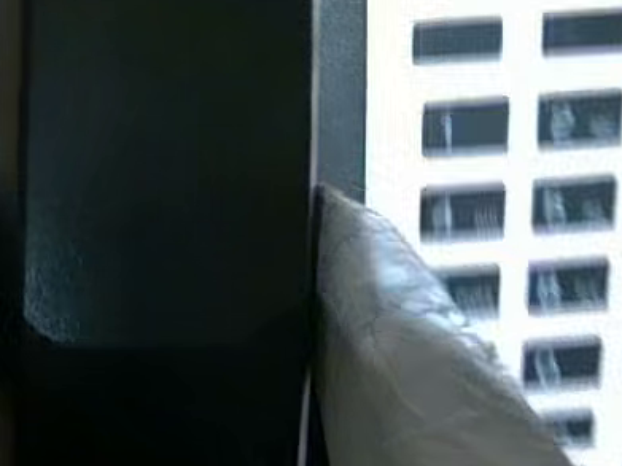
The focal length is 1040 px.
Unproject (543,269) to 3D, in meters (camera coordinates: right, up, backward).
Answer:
(0.040, -0.007, -0.204)

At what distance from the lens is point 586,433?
0.706 ft

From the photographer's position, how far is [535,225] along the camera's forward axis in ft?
0.662

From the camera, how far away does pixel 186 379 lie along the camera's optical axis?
9.8 cm

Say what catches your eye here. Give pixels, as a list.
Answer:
- smooth black handset (156,78)

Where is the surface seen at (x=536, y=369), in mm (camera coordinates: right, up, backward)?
(40, -26, -209)

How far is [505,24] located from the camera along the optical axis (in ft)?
0.628

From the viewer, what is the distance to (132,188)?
0.318ft

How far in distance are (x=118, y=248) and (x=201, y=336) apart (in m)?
0.011

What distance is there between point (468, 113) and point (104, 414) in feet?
0.372

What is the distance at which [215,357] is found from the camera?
0.099 m

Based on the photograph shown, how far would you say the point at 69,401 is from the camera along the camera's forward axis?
3.77 inches

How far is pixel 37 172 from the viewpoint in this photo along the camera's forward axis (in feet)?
0.310
